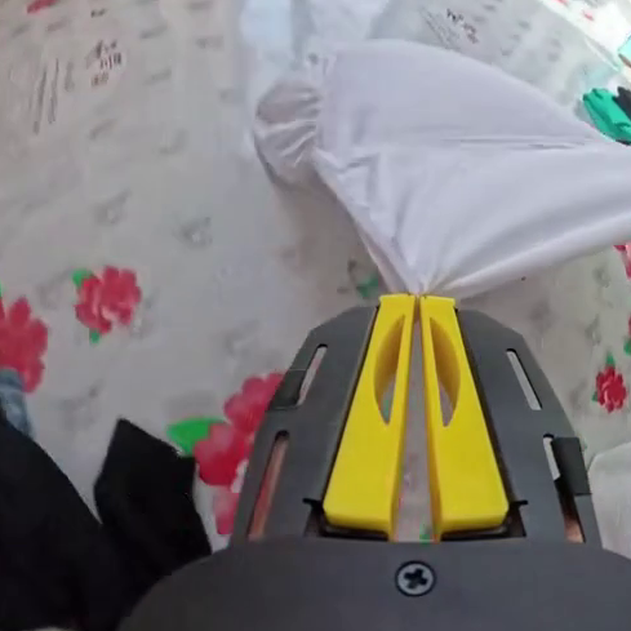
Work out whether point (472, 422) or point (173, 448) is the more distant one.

Point (173, 448).

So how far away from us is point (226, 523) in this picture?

Roughly 31.8 centimeters.

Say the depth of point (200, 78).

Roughly 45.6 centimeters.

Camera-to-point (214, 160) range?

Roughly 42.2 centimeters.

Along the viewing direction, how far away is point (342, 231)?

Roughly 41.8 centimeters.

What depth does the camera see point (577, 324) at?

Roughly 42.6 centimeters.

